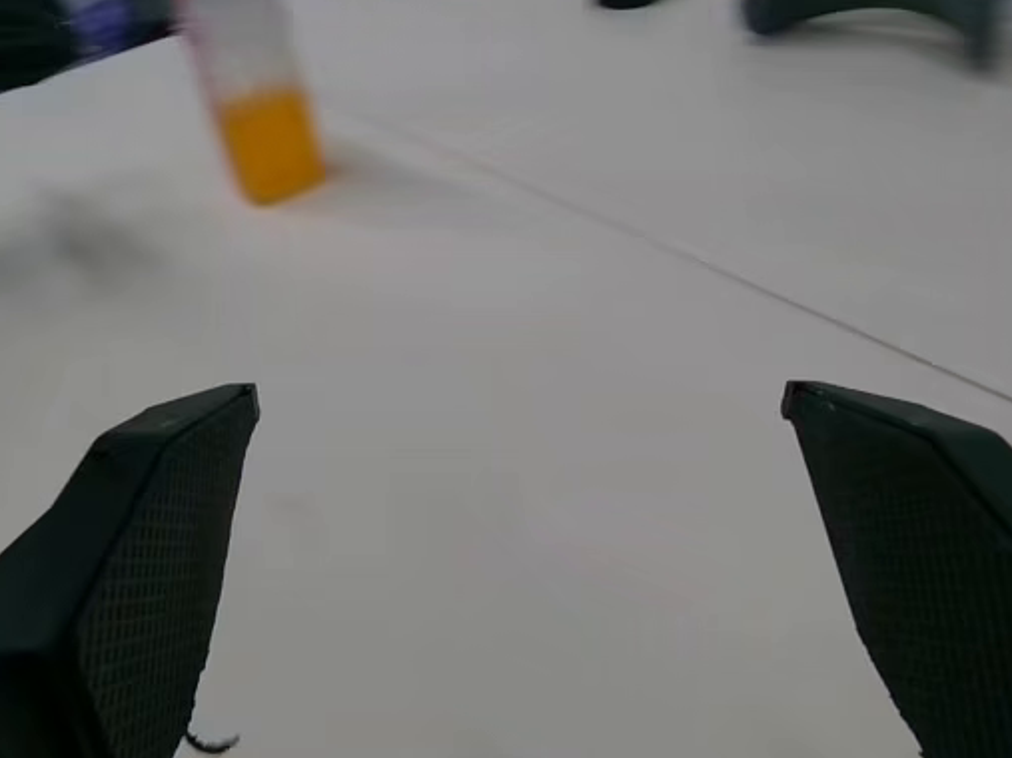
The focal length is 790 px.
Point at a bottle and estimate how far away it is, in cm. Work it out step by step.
Position in the image: (234, 22)
Opposite edges: (198, 69), (290, 42)
Size in pixels = sqrt((290 - 198)^2 + (69 - 42)^2) = 96 px
True size ≈ 5.3 cm
Depth = focal length * true size / size in pixels = 790 * 5.3 / 96 = 43.6 cm
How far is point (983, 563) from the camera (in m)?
0.065
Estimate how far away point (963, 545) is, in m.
0.068
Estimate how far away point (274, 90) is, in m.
0.450
